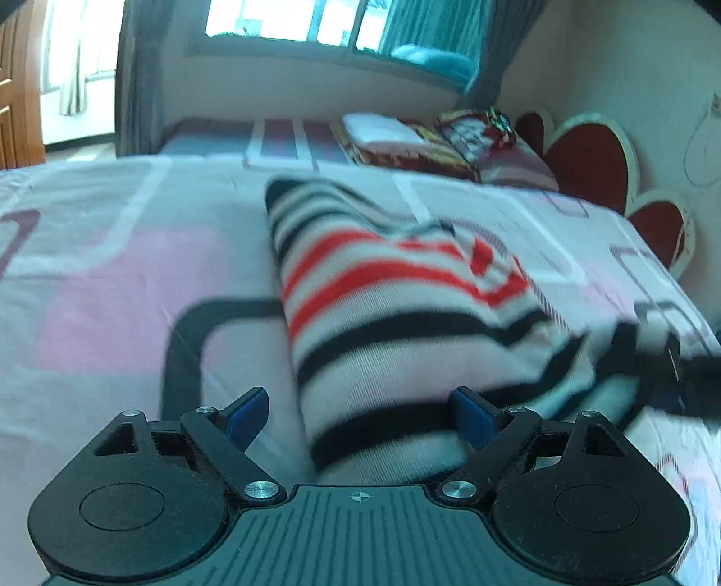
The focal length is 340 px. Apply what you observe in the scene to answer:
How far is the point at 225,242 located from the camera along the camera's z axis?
28.8 centimetres

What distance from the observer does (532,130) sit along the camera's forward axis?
1708 mm

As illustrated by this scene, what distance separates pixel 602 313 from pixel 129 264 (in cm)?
49.2

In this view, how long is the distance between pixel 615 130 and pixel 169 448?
1.962 meters

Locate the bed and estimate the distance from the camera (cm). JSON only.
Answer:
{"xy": [112, 280], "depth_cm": 21.9}

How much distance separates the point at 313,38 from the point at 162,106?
85.7 centimetres

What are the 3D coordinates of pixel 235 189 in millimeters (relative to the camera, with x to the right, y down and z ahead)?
(-147, -141, 348)

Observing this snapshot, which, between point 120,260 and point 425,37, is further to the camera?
point 425,37

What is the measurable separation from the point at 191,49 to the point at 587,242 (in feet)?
5.883

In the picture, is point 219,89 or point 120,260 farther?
point 219,89

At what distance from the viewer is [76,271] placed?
211 mm

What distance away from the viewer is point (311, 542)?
0.048 meters

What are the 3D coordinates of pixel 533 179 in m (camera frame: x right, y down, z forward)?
(0.780, -0.617, 1.328)

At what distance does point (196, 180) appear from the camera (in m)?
0.348

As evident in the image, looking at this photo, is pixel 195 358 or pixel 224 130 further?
pixel 224 130

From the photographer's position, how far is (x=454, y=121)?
155.8cm

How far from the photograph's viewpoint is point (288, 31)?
1368mm

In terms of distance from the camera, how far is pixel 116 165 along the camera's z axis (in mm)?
334
